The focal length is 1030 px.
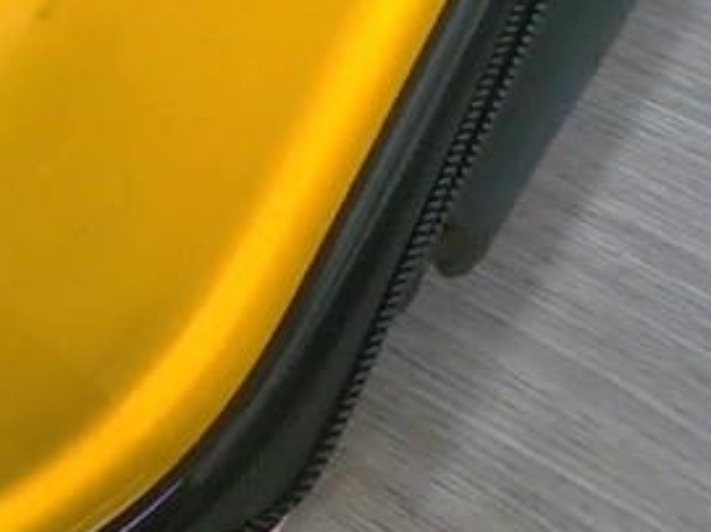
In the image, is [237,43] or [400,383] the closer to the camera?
[237,43]

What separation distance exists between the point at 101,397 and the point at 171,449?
0.035ft

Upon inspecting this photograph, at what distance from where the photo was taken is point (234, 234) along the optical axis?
0.348 feet

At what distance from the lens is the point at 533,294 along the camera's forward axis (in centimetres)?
25.3

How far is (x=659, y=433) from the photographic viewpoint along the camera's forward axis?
240 mm

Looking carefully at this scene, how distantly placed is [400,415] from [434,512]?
24 millimetres

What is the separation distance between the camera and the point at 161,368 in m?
0.11

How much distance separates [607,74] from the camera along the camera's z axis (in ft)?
0.90

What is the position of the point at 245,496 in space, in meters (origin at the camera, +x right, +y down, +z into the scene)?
(-0.014, 0.028, 0.124)

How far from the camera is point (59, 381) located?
4.04 inches

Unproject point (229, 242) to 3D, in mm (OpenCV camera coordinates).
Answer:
(-13, -2, 106)

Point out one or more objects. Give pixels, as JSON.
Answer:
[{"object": "black zipper band", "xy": [442, 200]}]

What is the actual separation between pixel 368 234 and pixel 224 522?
0.130 ft

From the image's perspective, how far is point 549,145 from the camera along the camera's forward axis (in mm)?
265

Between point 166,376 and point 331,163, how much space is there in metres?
0.03

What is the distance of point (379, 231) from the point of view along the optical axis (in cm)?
11.6

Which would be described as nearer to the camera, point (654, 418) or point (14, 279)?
point (14, 279)

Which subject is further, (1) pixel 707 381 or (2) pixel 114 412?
(1) pixel 707 381
